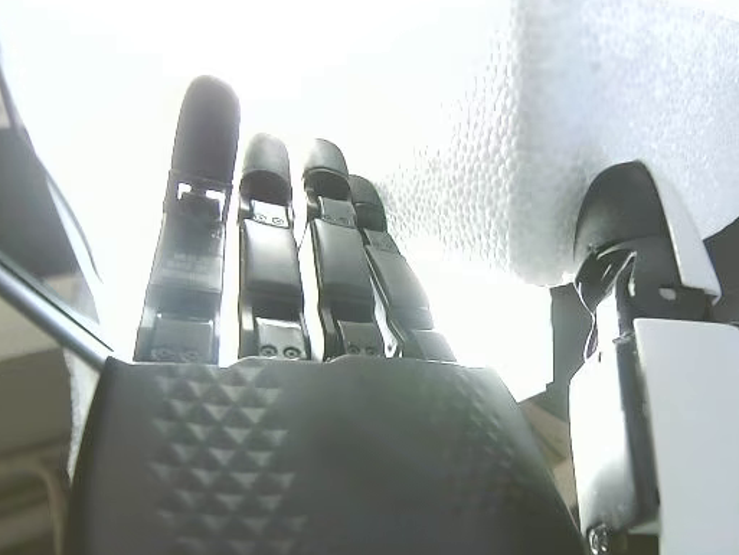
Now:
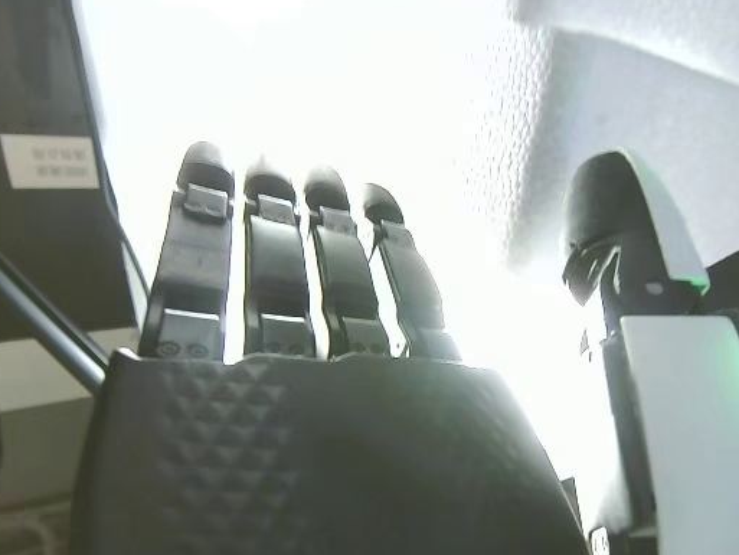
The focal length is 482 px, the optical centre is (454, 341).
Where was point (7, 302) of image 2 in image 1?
out of view
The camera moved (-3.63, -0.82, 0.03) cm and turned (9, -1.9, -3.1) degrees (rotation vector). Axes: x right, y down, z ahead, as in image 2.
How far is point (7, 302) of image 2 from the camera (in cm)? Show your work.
In image 1: out of view, so can't triangulate
Estimated depth ≈ 37.4 cm
